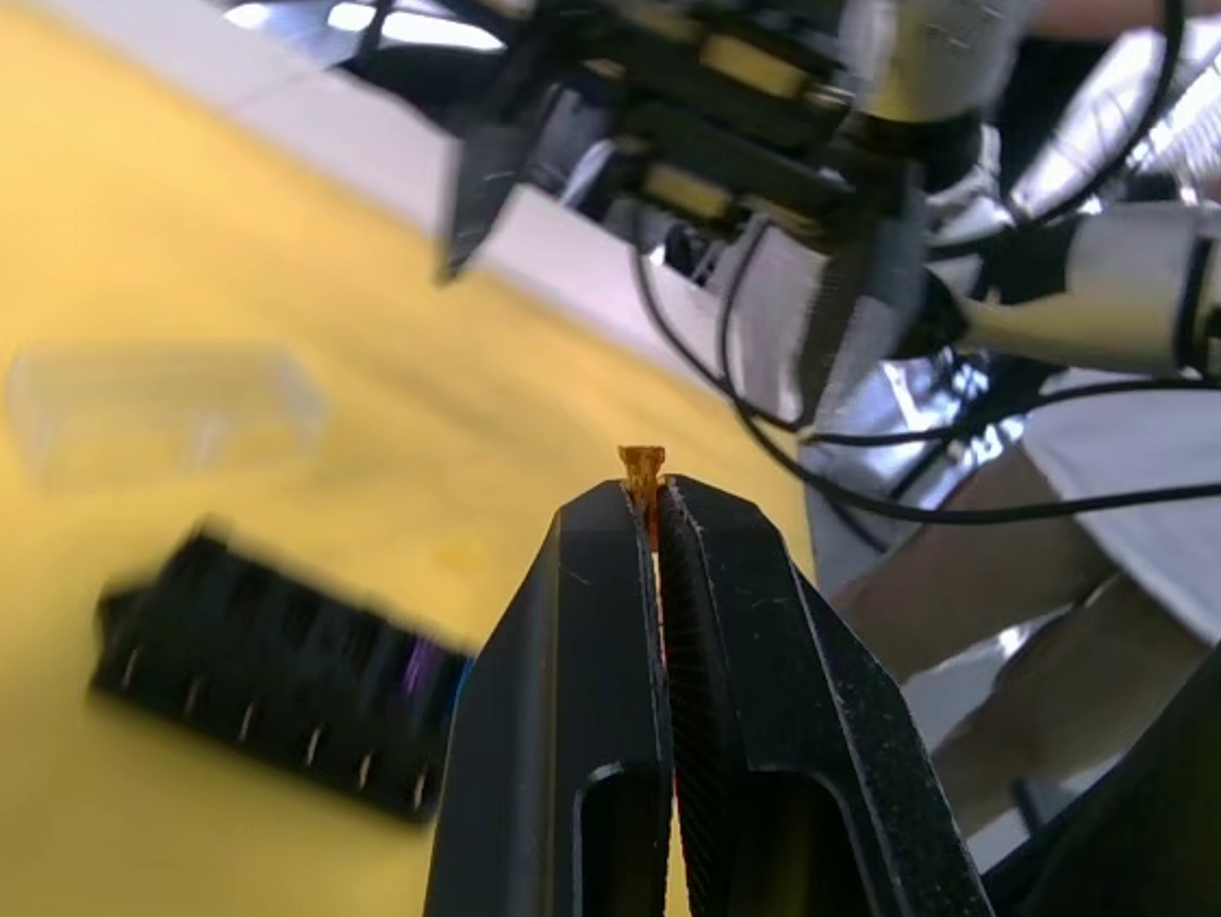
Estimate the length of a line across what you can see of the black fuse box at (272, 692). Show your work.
Physical span ≈ 4.3 cm
Endpoints: (247, 753), (317, 589)
Apparent span = √((317 - 247)² + (753 - 589)²) = 178 px
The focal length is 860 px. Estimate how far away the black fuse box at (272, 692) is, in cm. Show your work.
Distance from the camera = focal length · physical span / apparent span = 860 · 4.3 / 178 = 20.8 cm
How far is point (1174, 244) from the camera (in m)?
0.317
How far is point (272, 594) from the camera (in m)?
0.222
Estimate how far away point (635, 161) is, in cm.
21.5
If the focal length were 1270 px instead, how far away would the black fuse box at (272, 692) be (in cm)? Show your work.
Distance from the camera = focal length · physical span / apparent span = 1270 · 4.3 / 178 = 30.7 cm
